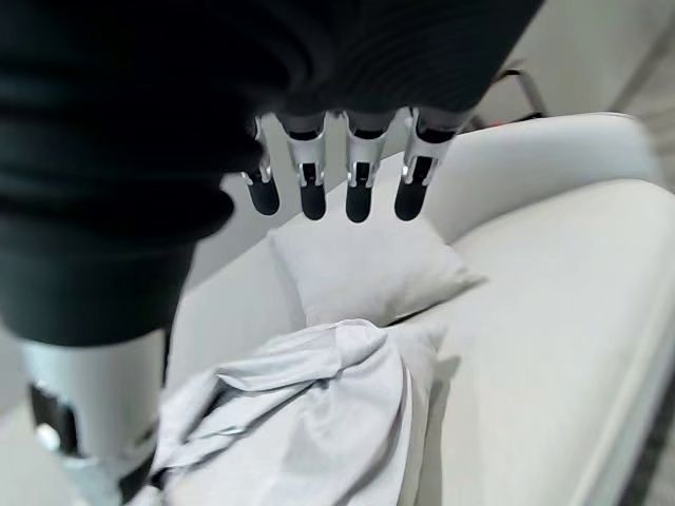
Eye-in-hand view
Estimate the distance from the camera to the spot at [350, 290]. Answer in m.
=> Judging by eye, the spot at [350, 290] is 0.748 metres from the camera.
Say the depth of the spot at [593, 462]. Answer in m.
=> In this image, the depth of the spot at [593, 462] is roughly 0.312 metres.
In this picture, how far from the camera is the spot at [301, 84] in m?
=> The camera sees the spot at [301, 84] at a depth of 0.063 metres.
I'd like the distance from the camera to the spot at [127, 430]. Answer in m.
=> Seen from the camera, the spot at [127, 430] lies at a depth of 0.064 metres.
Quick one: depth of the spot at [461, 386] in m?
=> The distance between the lens and the spot at [461, 386] is 0.444 metres.
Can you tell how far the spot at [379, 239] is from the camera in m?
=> The estimated depth of the spot at [379, 239] from the camera is 0.775 metres.
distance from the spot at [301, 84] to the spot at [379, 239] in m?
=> Measured in 3D, the distance from the spot at [301, 84] to the spot at [379, 239] is 0.725 metres.
